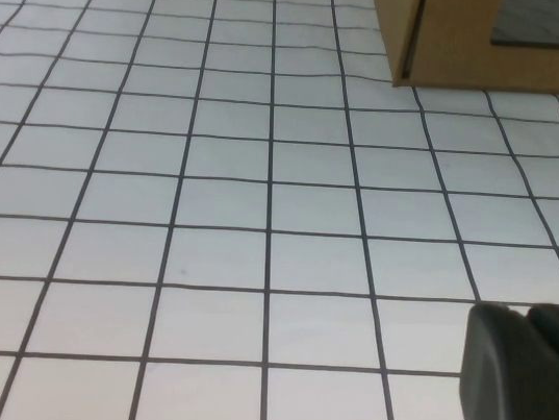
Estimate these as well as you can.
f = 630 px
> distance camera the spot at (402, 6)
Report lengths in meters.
Depth: 0.386 meters.
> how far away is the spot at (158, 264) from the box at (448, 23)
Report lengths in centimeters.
Around 22.0 centimeters.
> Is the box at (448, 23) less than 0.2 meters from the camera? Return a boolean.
false
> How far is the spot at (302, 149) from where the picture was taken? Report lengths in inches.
About 13.4 inches from the camera.
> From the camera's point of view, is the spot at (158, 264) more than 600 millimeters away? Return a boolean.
false
